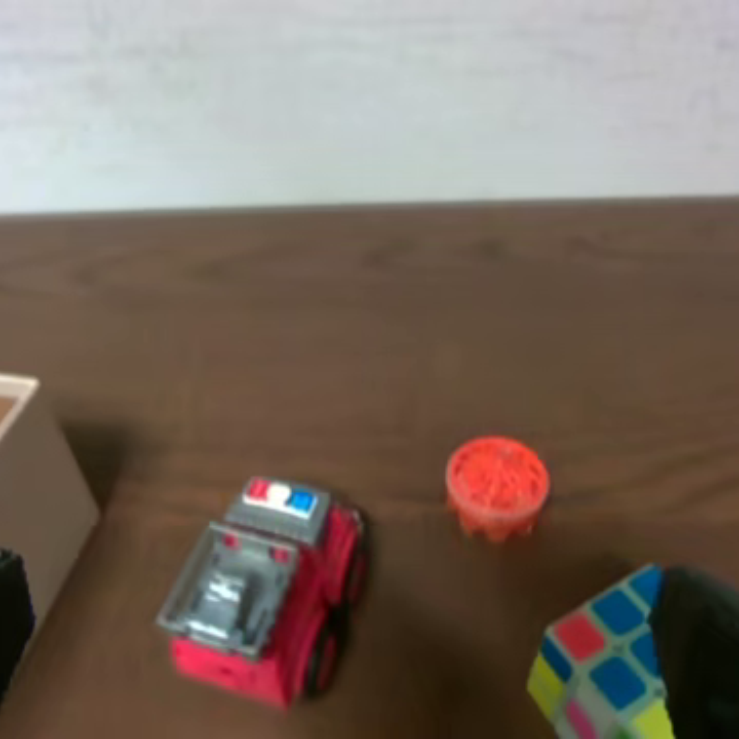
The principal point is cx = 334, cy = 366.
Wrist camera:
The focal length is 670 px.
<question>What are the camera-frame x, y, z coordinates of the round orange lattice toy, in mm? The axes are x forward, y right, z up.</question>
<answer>(338, 83, -57)</answer>
